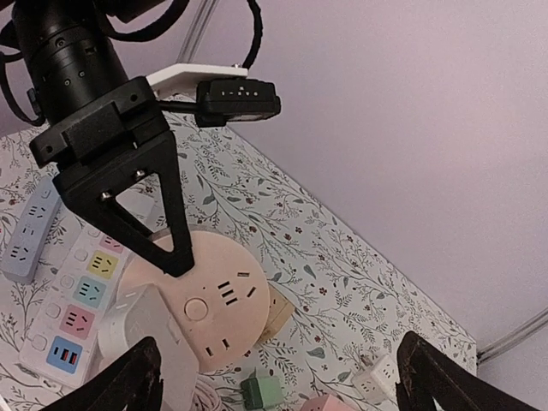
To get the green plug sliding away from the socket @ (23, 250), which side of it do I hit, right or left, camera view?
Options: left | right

left

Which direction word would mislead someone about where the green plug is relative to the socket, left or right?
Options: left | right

left

